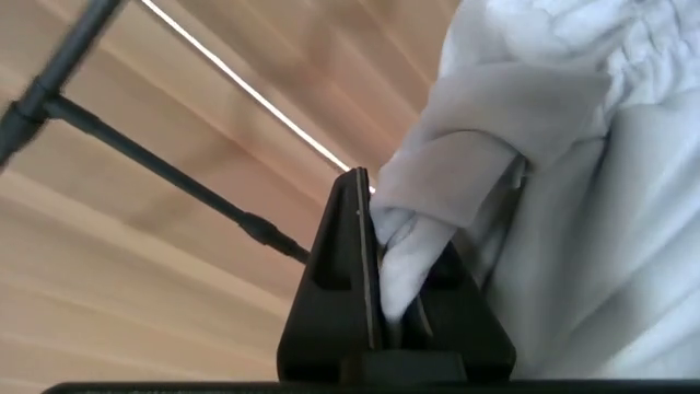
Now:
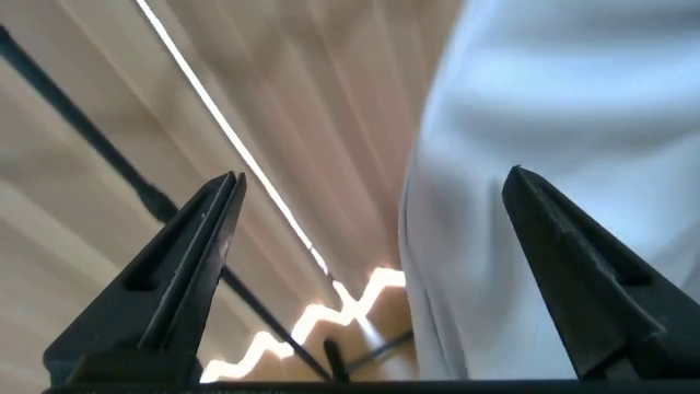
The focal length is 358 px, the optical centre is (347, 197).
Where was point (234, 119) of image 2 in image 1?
[306, 125]
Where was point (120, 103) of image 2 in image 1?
[206, 140]
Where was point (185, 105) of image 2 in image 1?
[259, 126]
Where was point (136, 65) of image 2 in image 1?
[208, 102]
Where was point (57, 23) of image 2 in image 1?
[139, 88]
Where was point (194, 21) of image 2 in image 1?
[245, 43]
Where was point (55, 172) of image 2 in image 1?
[173, 215]
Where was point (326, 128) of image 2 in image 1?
[398, 105]
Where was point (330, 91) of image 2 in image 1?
[393, 66]
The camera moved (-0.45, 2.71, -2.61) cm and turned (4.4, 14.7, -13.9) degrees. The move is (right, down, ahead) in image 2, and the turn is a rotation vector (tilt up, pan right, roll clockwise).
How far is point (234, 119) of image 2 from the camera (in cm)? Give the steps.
Same point in image 1: (306, 125)
Lens distortion: small
Without the rotation = (306, 125) rotated by (-4.4, -14.7, 13.9) degrees = (227, 130)
Disparity in y = 130 − 119 = 11 px
Pixels from centre = 130 − 197 = -67 px
Depth = (focal length × move down − pixels from centre × move ahead) ÷ disparity = (358 × 2.71 − (-67) × (-2.61)) ÷ 11 = (970.18 − 174.87) ÷ 11 = 795.31 ÷ 11 = 72.3 cm
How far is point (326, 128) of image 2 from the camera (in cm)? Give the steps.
Same point in image 1: (398, 105)
Lens distortion: small
Without the rotation = (398, 105) rotated by (-4.4, -14.7, 13.9) degrees = (323, 138)
Disparity in y = 138 − 128 = 10 px
Pixels from centre = 138 − 197 = -59 px
Depth = (focal length × move down − pixels from centre × move ahead) ÷ disparity = (358 × 2.71 − (-59) × (-2.61)) ÷ 10 = (970.18 − 153.99) ÷ 10 = 816.19 ÷ 10 = 81.6 cm
